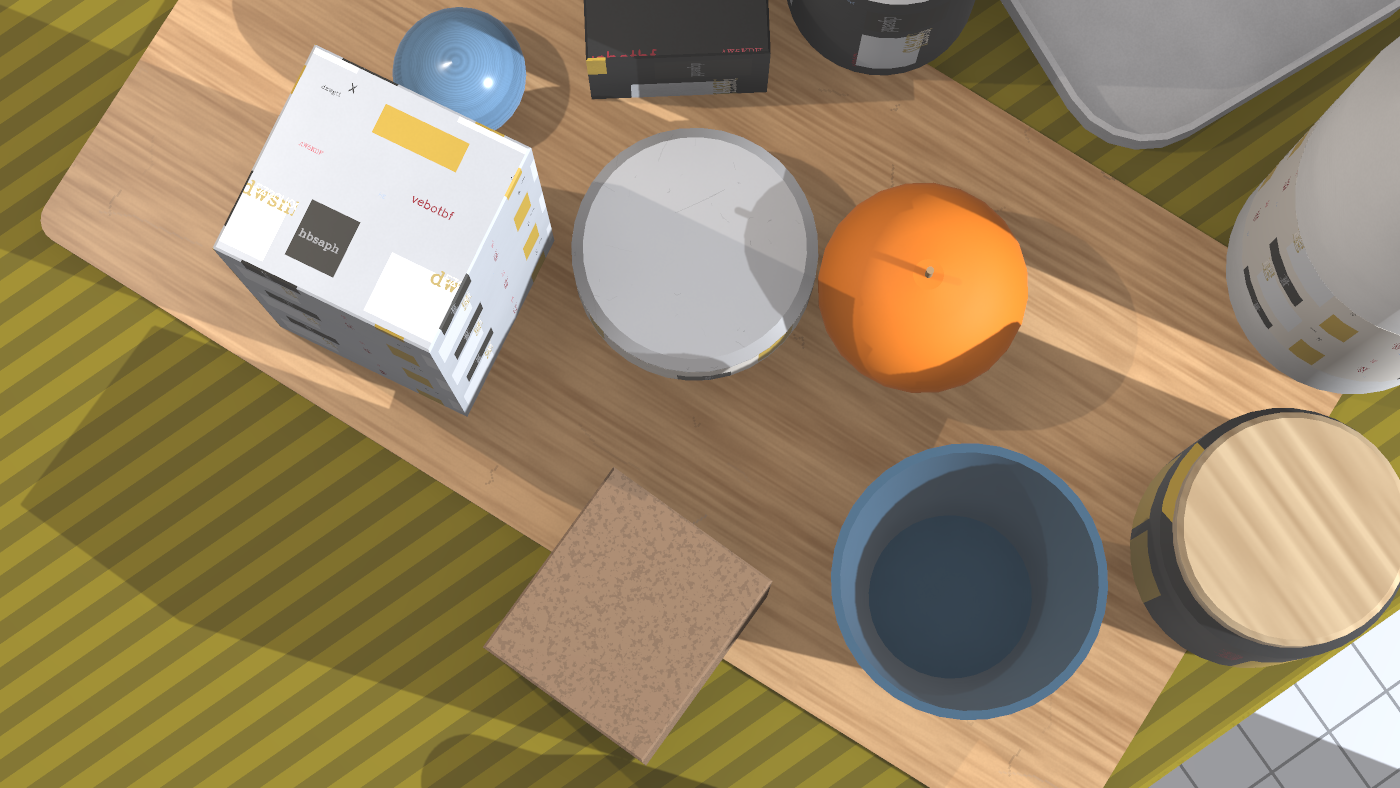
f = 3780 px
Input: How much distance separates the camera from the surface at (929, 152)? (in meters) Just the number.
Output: 1.34
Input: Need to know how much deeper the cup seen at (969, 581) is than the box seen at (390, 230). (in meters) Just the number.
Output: 0.18
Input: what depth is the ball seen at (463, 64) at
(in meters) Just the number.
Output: 1.29
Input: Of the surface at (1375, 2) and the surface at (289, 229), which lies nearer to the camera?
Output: surface at (289, 229)
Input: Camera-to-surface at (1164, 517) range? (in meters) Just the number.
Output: 1.23
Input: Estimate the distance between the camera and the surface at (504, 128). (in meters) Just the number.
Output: 1.34
